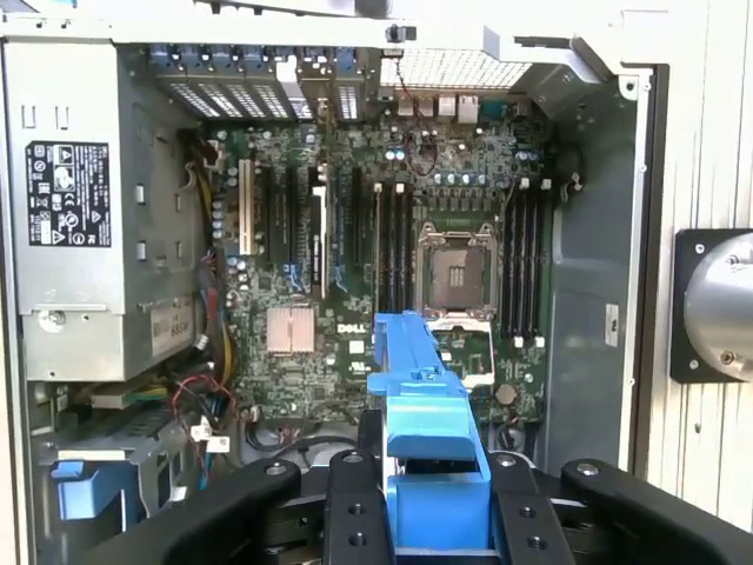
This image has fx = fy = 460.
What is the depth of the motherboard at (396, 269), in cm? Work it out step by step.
True size: about 30.7 cm
Endpoints: (226, 276), (549, 263)
Size in the image = sqrt((549 - 226)^2 + (276 - 263)^2) = 323 px
Depth = focal length * true size / size in the image = 460 * 30.7 / 323 = 43.7 cm
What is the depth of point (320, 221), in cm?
36.2
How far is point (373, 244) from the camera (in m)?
0.43
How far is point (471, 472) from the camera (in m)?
0.10
